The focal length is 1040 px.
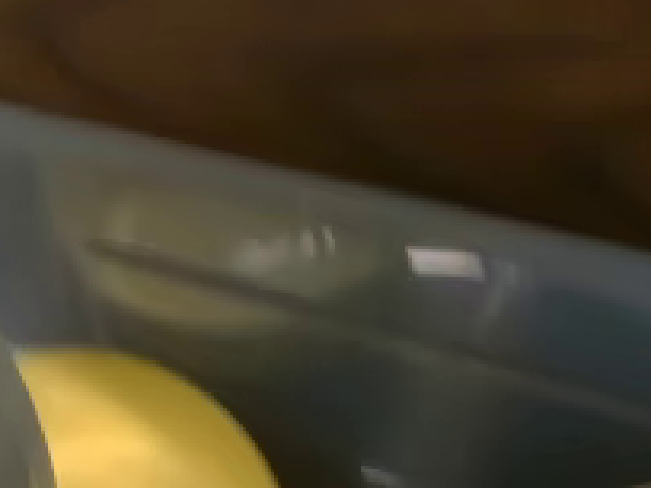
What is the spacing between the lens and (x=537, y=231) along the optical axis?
0.341 metres

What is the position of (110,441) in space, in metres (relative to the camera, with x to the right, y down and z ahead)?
(-0.052, 0.048, 0.248)

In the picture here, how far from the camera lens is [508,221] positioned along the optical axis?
0.341 meters

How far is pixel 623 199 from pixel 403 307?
0.152 meters

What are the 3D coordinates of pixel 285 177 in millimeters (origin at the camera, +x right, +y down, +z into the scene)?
(-14, -22, 351)

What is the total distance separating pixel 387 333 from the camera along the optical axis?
22.1 centimetres

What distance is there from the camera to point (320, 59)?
1.216 ft

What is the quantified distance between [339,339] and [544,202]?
135mm

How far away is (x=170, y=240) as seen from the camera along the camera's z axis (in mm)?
215

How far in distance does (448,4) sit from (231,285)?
0.189 m

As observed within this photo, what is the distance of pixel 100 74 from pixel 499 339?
0.210 meters

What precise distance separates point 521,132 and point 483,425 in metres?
0.137

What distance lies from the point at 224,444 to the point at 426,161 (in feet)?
0.455

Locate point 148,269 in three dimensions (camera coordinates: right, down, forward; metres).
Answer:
(-0.039, 0.006, 0.227)

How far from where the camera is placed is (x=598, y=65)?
1.201ft

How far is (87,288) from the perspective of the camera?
0.241 m

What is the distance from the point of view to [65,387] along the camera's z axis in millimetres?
254

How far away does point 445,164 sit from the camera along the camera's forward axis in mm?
352
